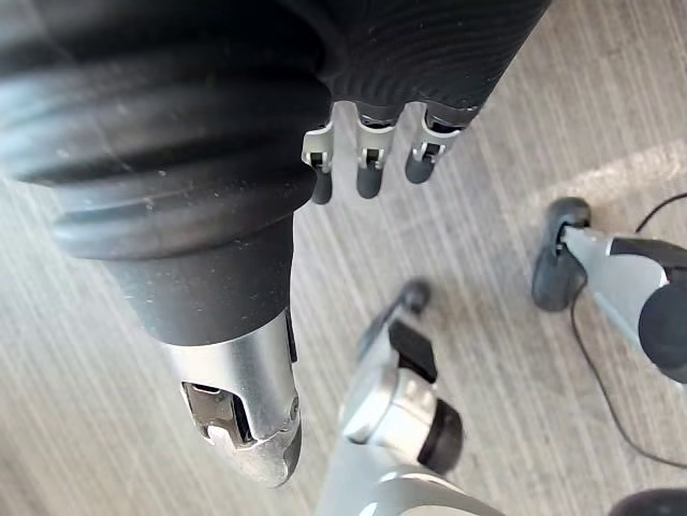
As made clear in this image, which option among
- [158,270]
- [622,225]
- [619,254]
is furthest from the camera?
[622,225]

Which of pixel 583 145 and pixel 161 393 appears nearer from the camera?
pixel 583 145

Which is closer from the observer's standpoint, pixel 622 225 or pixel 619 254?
pixel 619 254

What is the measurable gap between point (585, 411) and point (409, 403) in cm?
47.2

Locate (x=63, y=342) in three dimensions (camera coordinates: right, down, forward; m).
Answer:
(-0.656, 0.172, 0.790)

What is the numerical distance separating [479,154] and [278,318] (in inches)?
21.28

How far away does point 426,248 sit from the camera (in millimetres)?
553

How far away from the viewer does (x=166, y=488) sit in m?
0.819

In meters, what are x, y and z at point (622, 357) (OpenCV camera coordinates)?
(0.459, 0.138, 0.523)

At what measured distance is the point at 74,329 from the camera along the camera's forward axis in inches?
30.32

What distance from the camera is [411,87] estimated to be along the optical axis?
7.6 centimetres

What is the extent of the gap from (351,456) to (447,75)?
25.4cm

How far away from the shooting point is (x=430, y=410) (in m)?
0.280

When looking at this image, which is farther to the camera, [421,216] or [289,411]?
[421,216]

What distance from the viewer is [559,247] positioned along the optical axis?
1.674 feet

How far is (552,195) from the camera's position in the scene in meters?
0.505

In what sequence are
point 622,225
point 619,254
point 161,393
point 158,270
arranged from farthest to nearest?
point 161,393 > point 622,225 > point 619,254 > point 158,270

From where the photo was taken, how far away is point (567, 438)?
1.863 feet

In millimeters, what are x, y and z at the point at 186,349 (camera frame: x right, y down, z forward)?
(-28, 15, 61)

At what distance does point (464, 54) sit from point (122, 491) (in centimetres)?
118.0

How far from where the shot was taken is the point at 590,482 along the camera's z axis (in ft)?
1.883

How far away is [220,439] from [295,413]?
0.019 m

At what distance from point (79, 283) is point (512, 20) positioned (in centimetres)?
90.1
